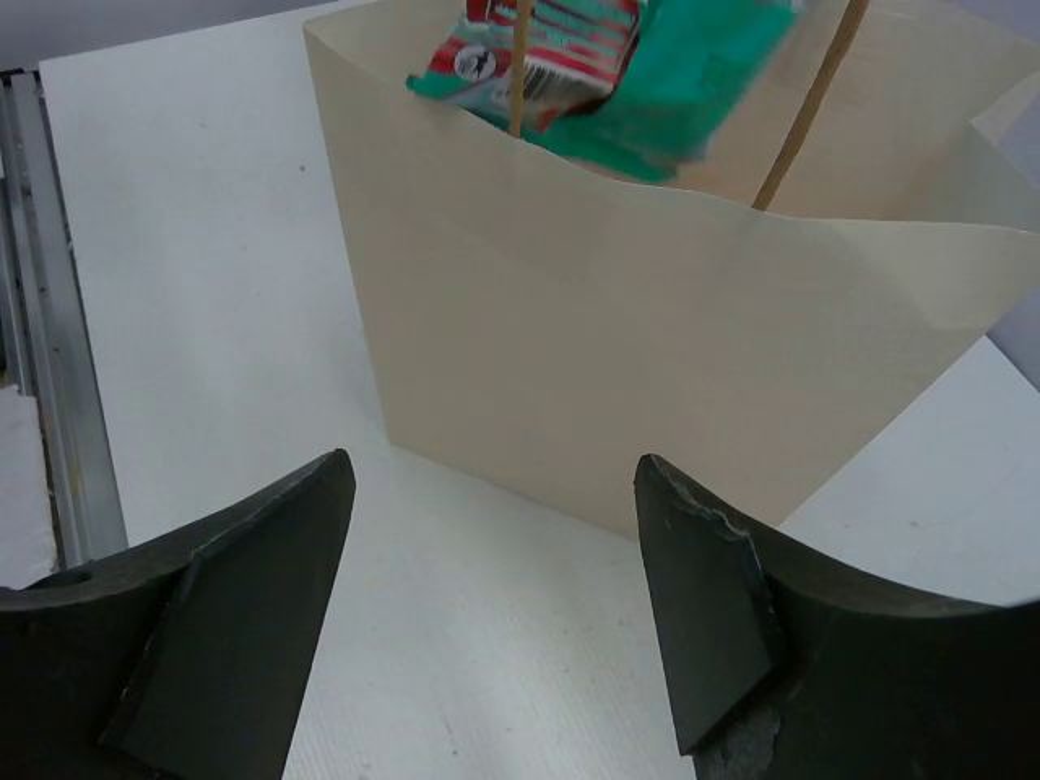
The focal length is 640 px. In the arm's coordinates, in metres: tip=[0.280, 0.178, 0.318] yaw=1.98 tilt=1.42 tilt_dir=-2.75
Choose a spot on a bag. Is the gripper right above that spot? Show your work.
Bag: at (572, 320)
Spot straight below the gripper: (473, 662)
Error right in the picture ≈ 0.034 m
Error up in the picture ≈ 0.102 m
Picture right, in the arm's axes = (cos(yaw), sin(yaw)) = (cos(1.98), sin(1.98)) = (-0.398, 0.917)
Picture up, in the arm's axes = (-sin(yaw), cos(yaw)) = (-0.917, -0.398)
Move = error right × picture right + error up × picture up = 0.034 × (-0.398, 0.917) + 0.102 × (-0.917, -0.398) = (-0.107, -0.009) m
Target = tip + move = (0.280, 0.178) + (-0.107, -0.009) = (0.173, 0.169) m
Distance to move = √((-0.107)² + (-0.009)²) = 0.107 m
Lined up (within 0.02 m)? 0.107 ≥ 0.02, so no
